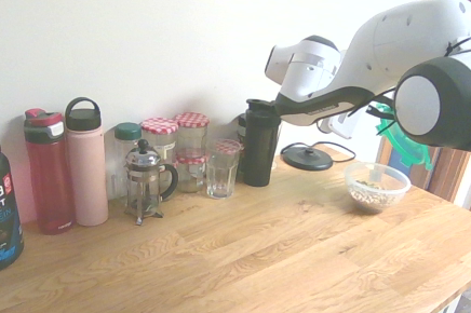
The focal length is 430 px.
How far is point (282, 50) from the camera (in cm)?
89.3
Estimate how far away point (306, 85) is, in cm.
82.2
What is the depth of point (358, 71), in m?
0.630
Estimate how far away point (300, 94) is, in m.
0.820
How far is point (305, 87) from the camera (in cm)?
82.2
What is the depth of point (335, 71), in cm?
66.8
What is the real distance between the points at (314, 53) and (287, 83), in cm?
7.5
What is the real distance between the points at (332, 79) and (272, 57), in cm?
25.5
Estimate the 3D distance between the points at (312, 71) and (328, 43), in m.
0.065
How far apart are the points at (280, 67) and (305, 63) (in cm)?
8.7
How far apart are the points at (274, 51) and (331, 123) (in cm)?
21.2
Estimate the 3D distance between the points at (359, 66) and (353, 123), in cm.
37.4
